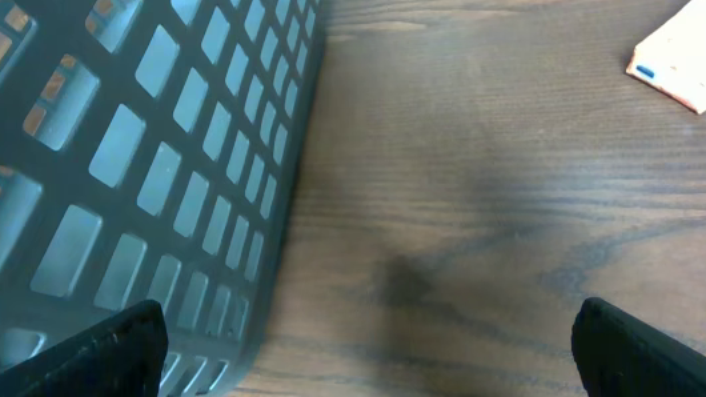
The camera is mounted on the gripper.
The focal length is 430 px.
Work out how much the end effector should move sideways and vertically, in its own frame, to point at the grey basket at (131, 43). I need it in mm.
To center the grey basket at (131, 43) on the tool axis, the gripper moves 74 mm left and 48 mm up.
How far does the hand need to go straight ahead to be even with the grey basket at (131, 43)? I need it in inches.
In the pointing direction, the distance still to close between the jaws and the grey basket at (131, 43) is 2.6 in.
